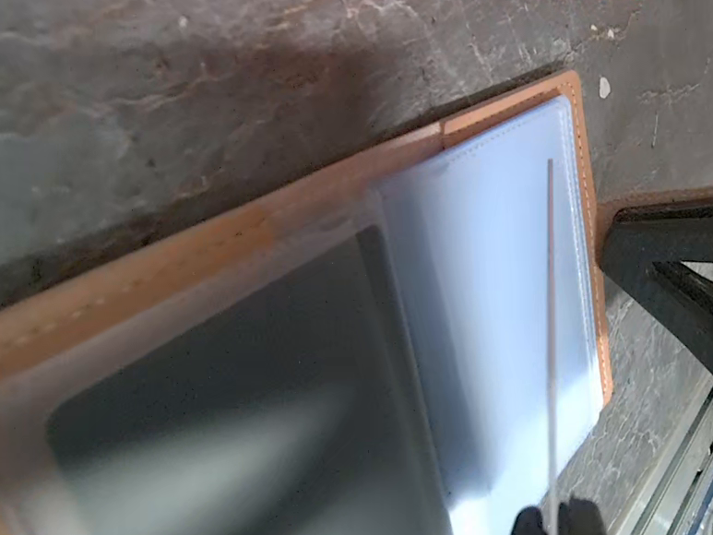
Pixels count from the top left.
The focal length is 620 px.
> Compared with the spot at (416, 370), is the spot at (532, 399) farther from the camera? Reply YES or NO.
YES
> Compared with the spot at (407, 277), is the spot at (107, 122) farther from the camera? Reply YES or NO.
NO
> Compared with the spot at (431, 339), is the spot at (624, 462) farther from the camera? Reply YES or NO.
YES
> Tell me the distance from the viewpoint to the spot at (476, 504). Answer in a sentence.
The photo places the spot at (476, 504) at a depth of 15.1 centimeters.
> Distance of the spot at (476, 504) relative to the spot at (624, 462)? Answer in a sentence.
The straight-line distance between the spot at (624, 462) and the spot at (476, 504) is 10.8 centimeters.
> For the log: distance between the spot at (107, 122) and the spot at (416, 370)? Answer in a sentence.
Taking depth into account, the spot at (107, 122) and the spot at (416, 370) are 6.8 centimeters apart.
